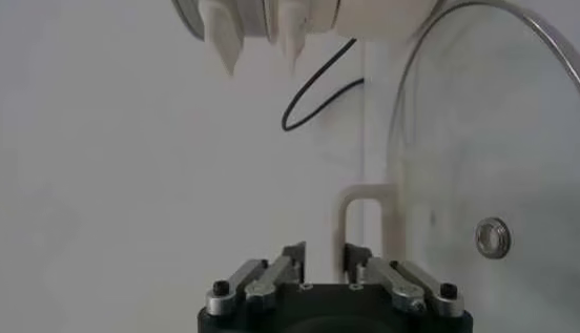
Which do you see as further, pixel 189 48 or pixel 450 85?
pixel 189 48

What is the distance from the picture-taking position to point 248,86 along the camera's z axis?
581 millimetres

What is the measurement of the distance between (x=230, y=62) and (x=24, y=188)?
18.25 inches

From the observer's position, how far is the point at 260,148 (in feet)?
1.85

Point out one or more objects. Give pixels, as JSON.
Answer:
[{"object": "black cord", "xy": [324, 104]}]

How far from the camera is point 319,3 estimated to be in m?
0.27

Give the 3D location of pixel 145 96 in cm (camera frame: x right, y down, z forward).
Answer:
(-23.5, -11.5, 57.5)

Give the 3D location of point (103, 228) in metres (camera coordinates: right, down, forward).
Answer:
(-0.287, 0.096, 0.543)

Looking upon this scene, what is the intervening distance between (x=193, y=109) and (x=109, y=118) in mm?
134

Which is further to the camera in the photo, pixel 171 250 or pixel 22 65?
pixel 22 65

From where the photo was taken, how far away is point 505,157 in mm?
201

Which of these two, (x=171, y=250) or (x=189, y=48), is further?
(x=189, y=48)

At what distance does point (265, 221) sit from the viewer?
21.53 inches

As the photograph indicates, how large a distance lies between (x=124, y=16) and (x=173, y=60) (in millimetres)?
116

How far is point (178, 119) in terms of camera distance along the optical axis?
0.57 m

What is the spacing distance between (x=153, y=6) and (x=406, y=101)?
0.47 metres

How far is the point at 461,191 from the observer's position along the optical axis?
25.2cm

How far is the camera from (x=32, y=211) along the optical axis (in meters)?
0.55
